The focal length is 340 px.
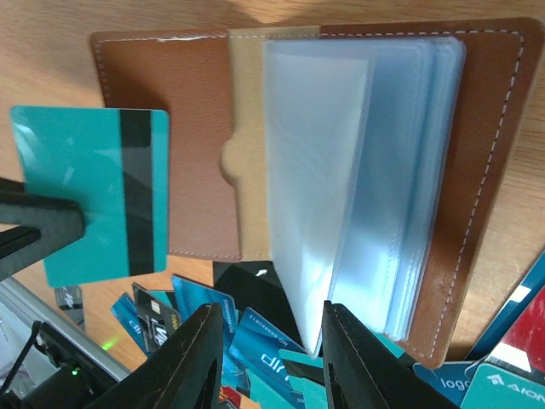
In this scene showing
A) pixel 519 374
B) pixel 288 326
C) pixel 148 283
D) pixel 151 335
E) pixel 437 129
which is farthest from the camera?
pixel 151 335

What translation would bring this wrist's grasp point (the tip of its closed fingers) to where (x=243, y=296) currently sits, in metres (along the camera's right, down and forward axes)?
(-0.016, 0.021, 0.100)

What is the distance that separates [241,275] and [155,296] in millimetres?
102

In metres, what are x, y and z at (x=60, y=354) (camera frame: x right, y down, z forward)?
(-0.273, 0.198, 0.432)

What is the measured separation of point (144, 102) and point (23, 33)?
143mm

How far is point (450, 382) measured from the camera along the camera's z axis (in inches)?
5.35

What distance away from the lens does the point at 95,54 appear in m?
0.133

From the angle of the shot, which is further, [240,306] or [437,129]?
[240,306]

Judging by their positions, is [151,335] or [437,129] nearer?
[437,129]

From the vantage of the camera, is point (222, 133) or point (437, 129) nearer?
point (437, 129)

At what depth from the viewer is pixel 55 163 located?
0.129m

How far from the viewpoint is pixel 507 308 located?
0.384 feet

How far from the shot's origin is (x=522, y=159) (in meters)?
0.099

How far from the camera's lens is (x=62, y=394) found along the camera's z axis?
382 millimetres

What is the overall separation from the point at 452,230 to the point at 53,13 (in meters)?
0.230

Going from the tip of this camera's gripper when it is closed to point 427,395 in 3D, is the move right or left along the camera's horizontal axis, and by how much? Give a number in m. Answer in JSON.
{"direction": "right", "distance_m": 0.024}

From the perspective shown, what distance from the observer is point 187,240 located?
164 millimetres

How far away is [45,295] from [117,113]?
0.383m

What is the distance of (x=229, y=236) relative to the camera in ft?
0.525

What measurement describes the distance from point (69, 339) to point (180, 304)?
27.7 cm

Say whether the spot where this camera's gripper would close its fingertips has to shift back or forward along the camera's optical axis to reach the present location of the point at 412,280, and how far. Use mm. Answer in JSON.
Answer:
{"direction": "forward", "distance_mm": 25}

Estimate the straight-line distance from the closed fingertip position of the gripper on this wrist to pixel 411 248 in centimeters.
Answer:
5.6

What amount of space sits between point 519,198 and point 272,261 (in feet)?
0.333

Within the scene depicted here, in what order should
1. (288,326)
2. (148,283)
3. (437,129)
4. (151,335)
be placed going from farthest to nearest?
1. (151,335)
2. (148,283)
3. (288,326)
4. (437,129)

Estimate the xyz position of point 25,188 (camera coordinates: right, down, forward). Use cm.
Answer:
(-9.6, -0.5, 13.0)

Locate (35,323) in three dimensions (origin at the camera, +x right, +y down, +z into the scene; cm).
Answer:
(-30.4, 15.7, 42.8)

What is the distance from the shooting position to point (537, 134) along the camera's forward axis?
0.310ft
